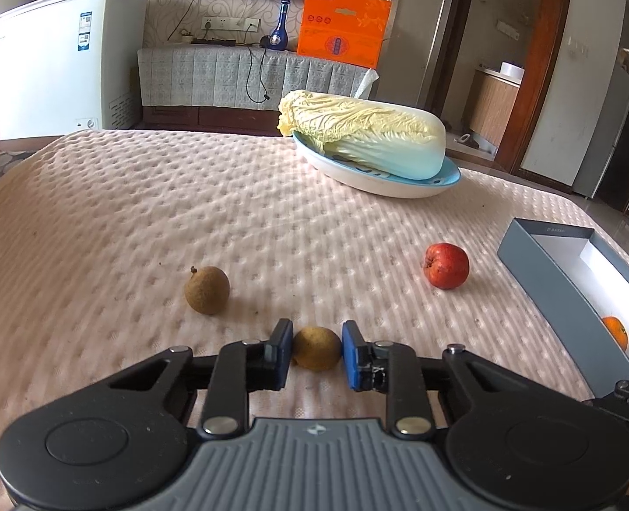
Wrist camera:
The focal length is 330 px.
### How do the surface at (145, 217) and the surface at (93, 314) compare, which is closer to the camera?
surface at (93, 314)

### Taking depth into account, what's the distance between the surface at (236, 6) and the surface at (308, 314) (inches)?
80.0

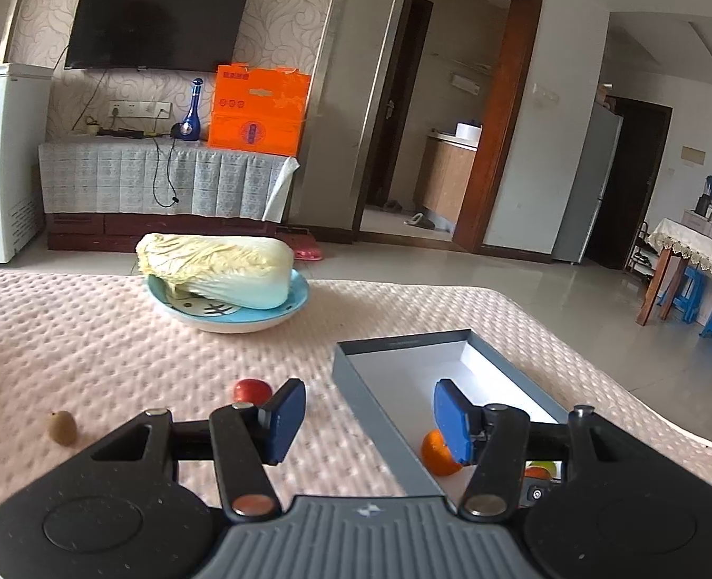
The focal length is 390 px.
### How do the surface at (125, 130) and the surface at (411, 175) compare, which is closer to the camera?
surface at (125, 130)

### Taking depth into account, what's the distance between the surface at (659, 386) and the surface at (138, 176) (inches)?
105.6

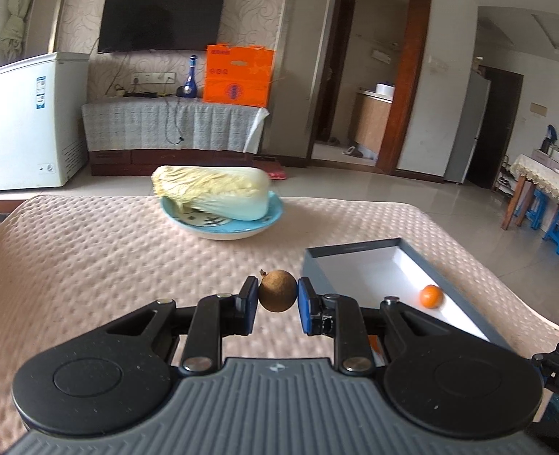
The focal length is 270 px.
### How do the surface at (125, 91) and the surface at (110, 301) compare, which is closer to the camera?
surface at (110, 301)

### Taking depth into account, what's the distance between the surface at (125, 91) and the surface at (101, 29) (inches)?
22.5

